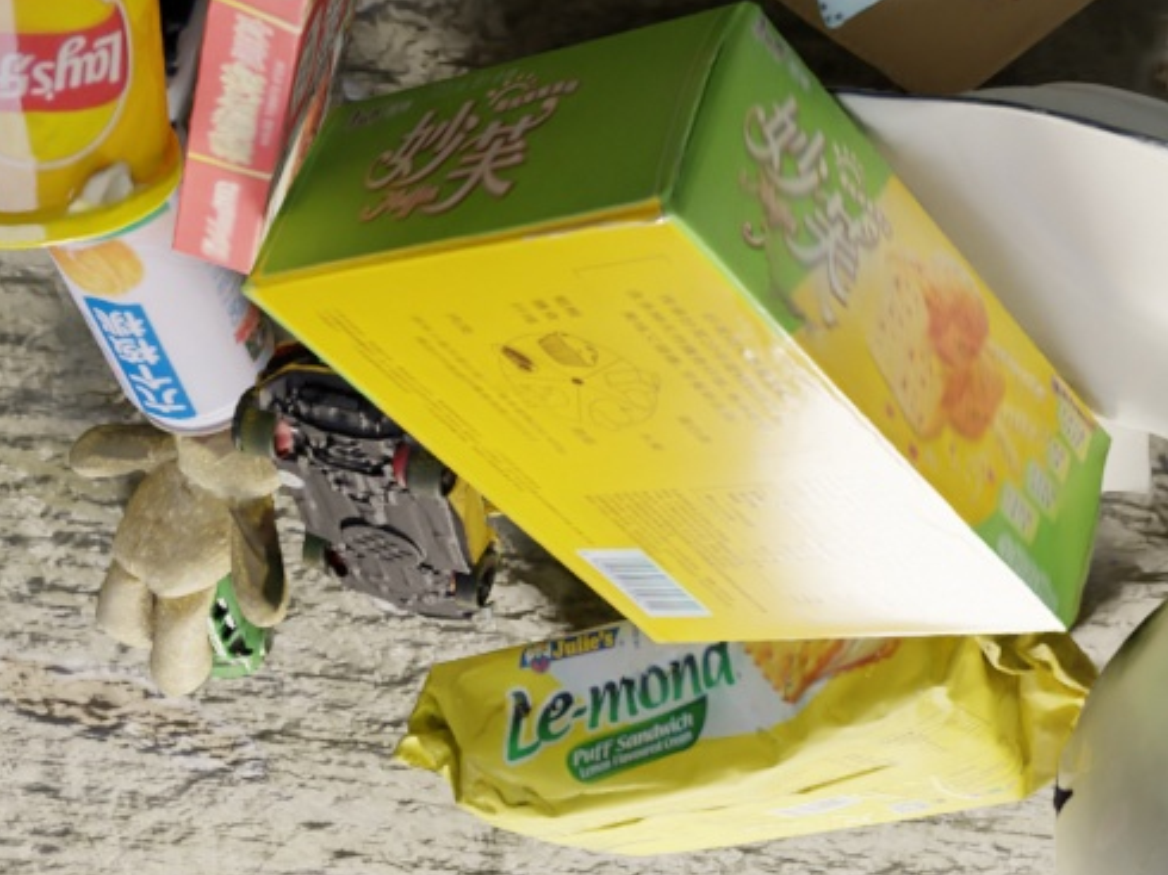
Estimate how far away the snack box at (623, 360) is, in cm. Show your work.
Edges: (425, 86), (1060, 628)
Actual size: about 23.8 cm
Apparent size = sqrt((1060 - 425)^2 + (628 - 86)^2) = 835 px
Focal length: about 2190 px
Distance from the camera = focal length * actual size / apparent size = 2190 * 23.8 / 835 = 62.4 cm
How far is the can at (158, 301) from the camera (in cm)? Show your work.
Edges: (123, 230), (229, 427)
Actual size: about 7.1 cm
Apparent size = sqrt((229 - 123)^2 + (427 - 230)^2) = 224 px
Distance from the camera = focal length * actual size / apparent size = 2190 * 7.1 / 224 = 69.4 cm
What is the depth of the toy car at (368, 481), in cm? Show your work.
Edges: (241, 398), (483, 607)
Actual size: about 10.6 cm
Apparent size = sqrt((483 - 241)^2 + (607 - 398)^2) = 320 px
Distance from the camera = focal length * actual size / apparent size = 2190 * 10.6 / 320 = 72.5 cm
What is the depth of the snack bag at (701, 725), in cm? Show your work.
Edges: (403, 733), (1062, 751)
Actual size: about 25.4 cm
Apparent size = sqrt((1062 - 403)^2 + (751 - 733)^2) = 659 px
Distance from the camera = focal length * actual size / apparent size = 2190 * 25.4 / 659 = 84.4 cm
